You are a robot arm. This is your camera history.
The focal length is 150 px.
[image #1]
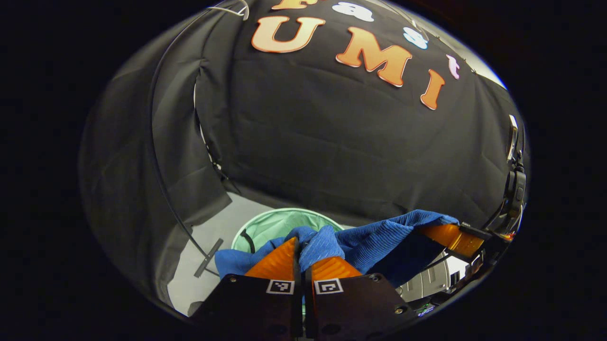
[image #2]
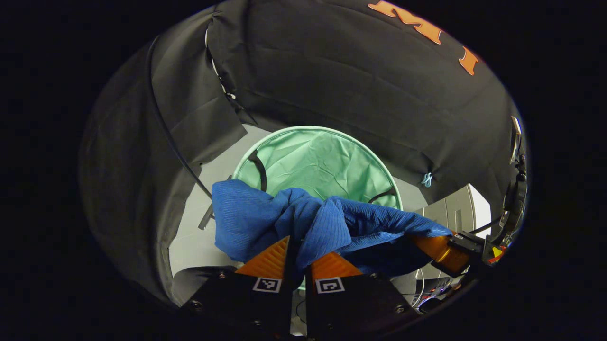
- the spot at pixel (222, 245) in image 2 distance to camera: 15 cm
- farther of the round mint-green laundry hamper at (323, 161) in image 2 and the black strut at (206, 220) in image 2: The black strut
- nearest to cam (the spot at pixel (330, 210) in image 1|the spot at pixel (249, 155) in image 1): The spot at pixel (249, 155) in image 1
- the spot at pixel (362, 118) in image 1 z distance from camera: 63 cm
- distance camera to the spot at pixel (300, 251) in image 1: 12 cm
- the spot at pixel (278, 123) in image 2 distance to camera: 86 cm
